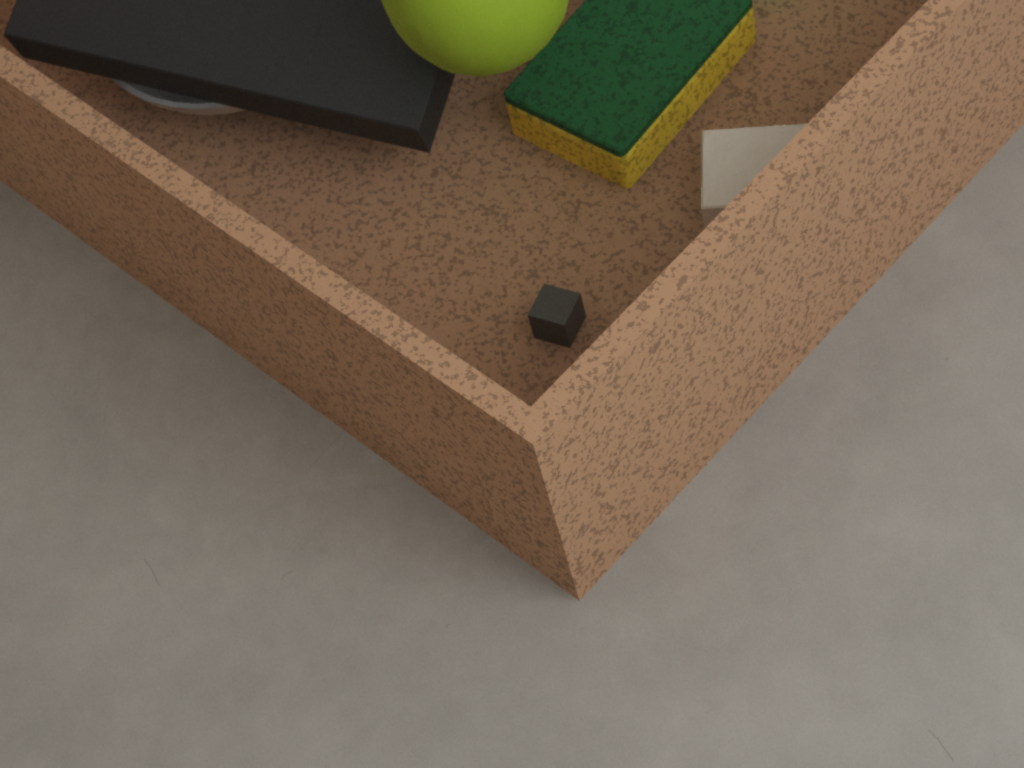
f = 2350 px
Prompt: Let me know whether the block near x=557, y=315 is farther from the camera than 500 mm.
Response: Yes.

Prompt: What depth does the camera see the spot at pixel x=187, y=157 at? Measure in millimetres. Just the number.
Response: 1112

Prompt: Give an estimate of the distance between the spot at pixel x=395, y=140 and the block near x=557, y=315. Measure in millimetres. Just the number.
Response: 119

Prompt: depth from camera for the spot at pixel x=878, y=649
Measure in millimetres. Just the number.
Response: 916

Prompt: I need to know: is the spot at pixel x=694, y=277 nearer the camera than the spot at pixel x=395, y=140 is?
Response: Yes.

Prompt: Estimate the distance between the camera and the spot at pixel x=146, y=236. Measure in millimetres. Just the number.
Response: 1015

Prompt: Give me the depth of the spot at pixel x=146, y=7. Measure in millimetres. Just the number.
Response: 1070

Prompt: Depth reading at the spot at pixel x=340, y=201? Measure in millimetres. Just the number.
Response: 1081

